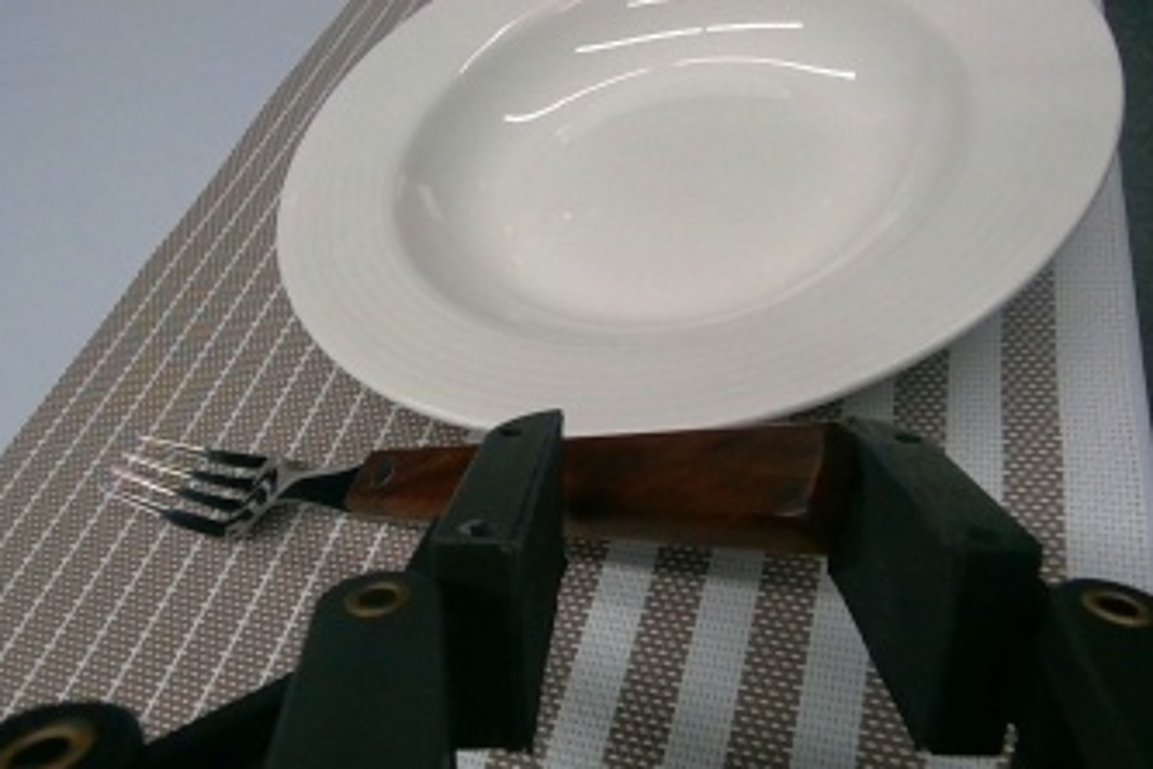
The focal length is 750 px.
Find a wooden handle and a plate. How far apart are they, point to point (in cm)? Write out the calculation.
Wooden handle: at (742, 486), depth ≈ 9.6 cm
Plate: at (656, 213), depth ≈ 21.5 cm
Offset in the image plane ≈ 6.8 cm
Depth offset = 21.5 - 9.6 = 11.9 cm
Distance = sqrt(offset in the image plane^2 + depth offset^2) = sqrt(6.8^2 + 11.9^2) = 13.7 cm
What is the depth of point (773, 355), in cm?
15.0
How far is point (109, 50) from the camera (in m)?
0.373
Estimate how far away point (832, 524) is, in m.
0.093
